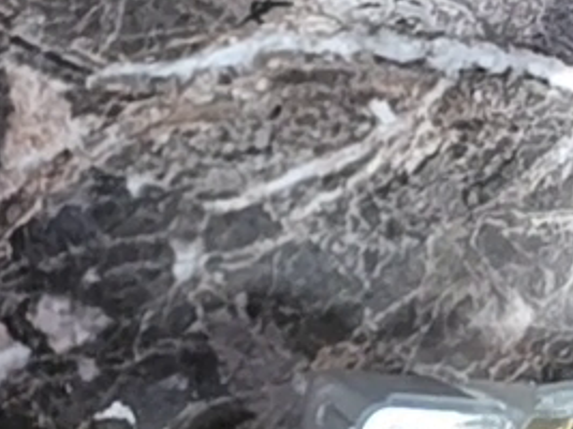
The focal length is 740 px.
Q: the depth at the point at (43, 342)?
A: 10.1 cm
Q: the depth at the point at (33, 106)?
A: 9.8 cm
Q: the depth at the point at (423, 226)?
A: 12.3 cm
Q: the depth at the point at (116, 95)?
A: 10.2 cm
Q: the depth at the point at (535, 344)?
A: 13.6 cm
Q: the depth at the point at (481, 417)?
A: 10.0 cm
